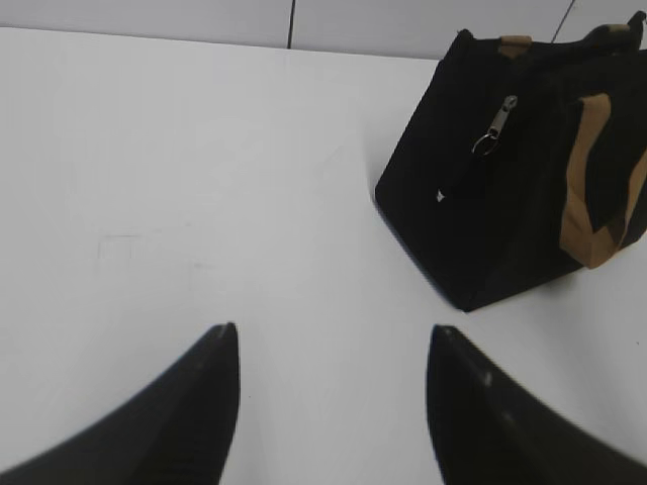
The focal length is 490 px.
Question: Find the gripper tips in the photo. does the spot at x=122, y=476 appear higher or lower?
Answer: lower

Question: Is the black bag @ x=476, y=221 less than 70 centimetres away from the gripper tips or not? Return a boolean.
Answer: true

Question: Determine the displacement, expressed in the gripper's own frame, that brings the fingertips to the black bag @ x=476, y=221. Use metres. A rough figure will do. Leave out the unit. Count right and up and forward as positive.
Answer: (0.11, -0.06, 0.26)

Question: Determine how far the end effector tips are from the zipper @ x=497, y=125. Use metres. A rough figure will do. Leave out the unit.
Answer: 0.27

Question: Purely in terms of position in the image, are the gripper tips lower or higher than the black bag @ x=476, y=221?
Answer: lower

